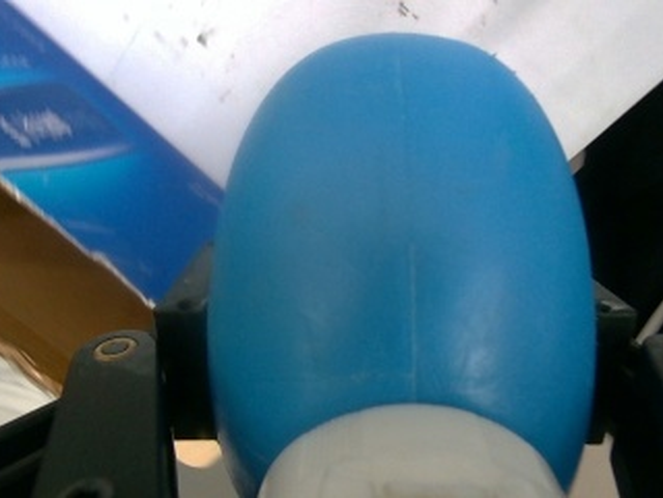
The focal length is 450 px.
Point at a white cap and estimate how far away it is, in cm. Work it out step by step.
Location: (396, 451)
Endpoints: (282, 451), (535, 451)
Size in pixels = 535 - 282 = 253 px
Real size ≈ 3.2 cm
Distance from the camera = focal length × real size / size in pixels = 450 × 3.2 / 253 = 5.7 cm
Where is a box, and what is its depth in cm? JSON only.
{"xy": [52, 210], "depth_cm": 21.6}
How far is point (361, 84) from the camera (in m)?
0.07
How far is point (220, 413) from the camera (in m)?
0.07
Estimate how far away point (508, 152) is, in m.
0.07
